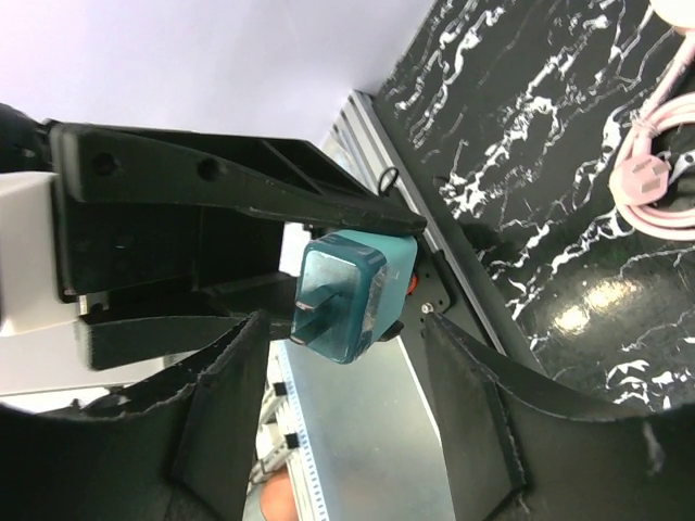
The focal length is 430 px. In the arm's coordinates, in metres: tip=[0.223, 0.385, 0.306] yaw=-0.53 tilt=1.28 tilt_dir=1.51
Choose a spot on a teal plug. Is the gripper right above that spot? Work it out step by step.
Teal plug: pixel (353, 282)
Spot straight below the gripper: (346, 320)
Offset right in the image ≈ 0.016 m
Offset up in the image ≈ 0.013 m
Image right, in the arm's axes = (cos(yaw), sin(yaw)) = (cos(-0.53), sin(-0.53)) = (0.863, -0.506)
Image up, in the arm's axes = (-sin(yaw), cos(yaw)) = (0.506, 0.863)
Move = offset right · image right + offset up · image up = 0.016 · (0.863, -0.506) + 0.013 · (0.506, 0.863) = (0.020, 0.003) m
Target = tip + move = (0.223, 0.385) + (0.020, 0.003) = (0.243, 0.388) m
Length of the move = √(0.020² + 0.003²) = 0.02022 m
Lined up (within 0.02 m)? 0.02022 ≥ 0.02, so no
